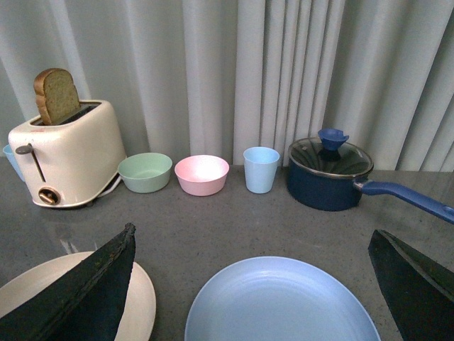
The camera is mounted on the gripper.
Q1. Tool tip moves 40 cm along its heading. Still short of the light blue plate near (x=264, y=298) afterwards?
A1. No.

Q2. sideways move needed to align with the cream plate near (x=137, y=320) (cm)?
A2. 11.6 left

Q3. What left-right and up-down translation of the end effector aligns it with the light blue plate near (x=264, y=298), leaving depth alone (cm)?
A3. 4.1 right and 26.7 down

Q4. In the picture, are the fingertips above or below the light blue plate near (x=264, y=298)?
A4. Above.

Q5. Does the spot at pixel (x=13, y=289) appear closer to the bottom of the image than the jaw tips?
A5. Yes.

